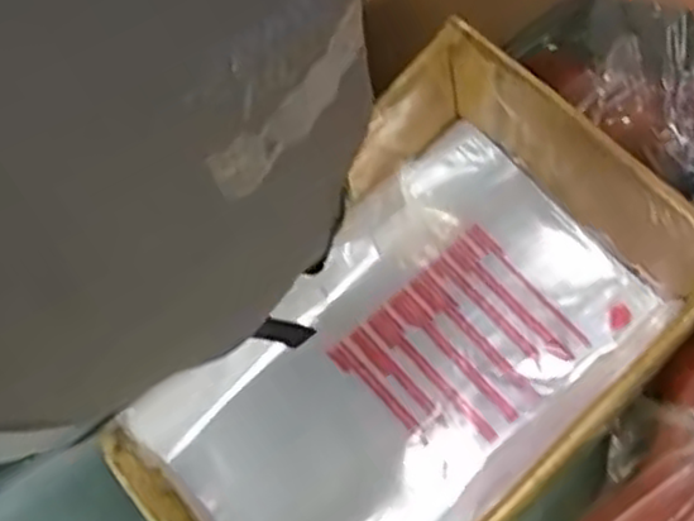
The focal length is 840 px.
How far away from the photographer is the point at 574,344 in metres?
0.711

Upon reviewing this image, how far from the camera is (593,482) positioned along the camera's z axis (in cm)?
69.7

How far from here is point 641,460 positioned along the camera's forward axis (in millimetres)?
632

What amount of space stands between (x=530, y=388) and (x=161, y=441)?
0.995 ft

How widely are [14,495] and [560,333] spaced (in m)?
0.476

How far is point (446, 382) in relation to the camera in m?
0.731

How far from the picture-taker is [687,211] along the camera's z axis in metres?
0.560

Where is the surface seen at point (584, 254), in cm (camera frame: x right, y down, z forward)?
(21.4, -0.5, 73.0)

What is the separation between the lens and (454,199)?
0.774 metres

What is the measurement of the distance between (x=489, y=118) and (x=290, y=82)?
437 millimetres

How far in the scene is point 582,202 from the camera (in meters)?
0.676

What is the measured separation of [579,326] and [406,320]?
15.3 cm

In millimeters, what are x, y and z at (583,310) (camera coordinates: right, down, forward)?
(208, 44, 716)

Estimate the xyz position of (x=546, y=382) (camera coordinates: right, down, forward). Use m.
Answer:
(0.173, 0.106, 0.710)

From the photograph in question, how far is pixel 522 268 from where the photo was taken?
744 millimetres

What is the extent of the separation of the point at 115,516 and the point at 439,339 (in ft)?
1.024

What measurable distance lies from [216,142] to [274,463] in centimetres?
50.0

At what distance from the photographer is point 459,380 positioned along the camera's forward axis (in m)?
0.729
